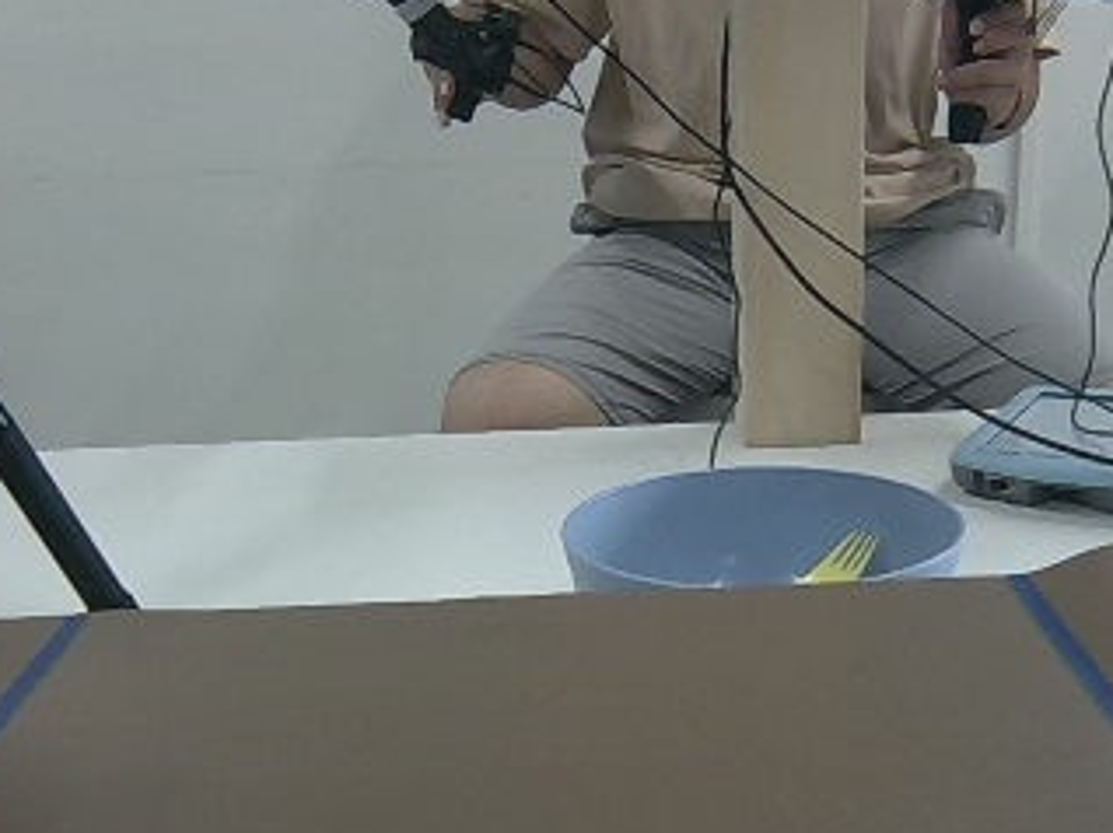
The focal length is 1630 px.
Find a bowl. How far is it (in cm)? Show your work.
Position in the image: (719, 526)
Edges: (561, 535), (960, 515)
Apparent span = sqrt((960 - 561)^2 + (535 - 515)^2) = 400 px
Actual span: about 19.7 cm
Distance from the camera = focal length * actual span / apparent span = 1630 * 19.7 / 400 = 80.3 cm
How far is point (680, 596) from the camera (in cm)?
68.4
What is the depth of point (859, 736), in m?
0.552
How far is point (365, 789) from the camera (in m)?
0.529
